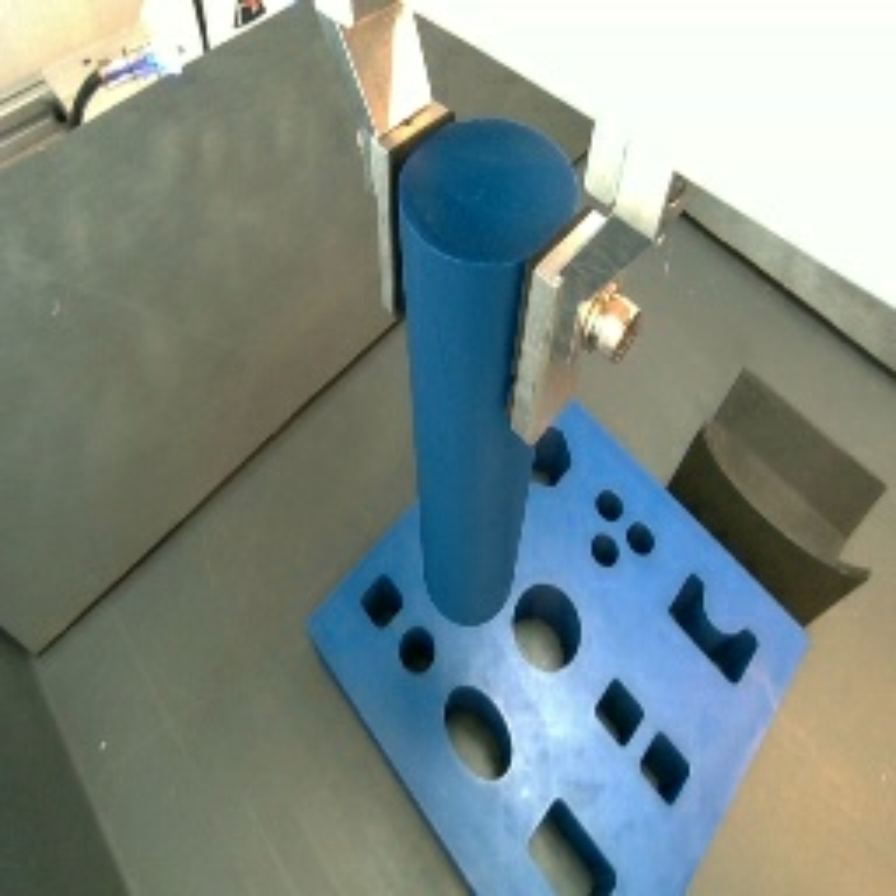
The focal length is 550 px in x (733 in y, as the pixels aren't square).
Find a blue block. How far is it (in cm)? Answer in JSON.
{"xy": [631, 754], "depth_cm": 31.6}
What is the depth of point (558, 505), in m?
0.382
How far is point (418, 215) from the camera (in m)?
0.116
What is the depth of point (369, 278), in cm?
49.3
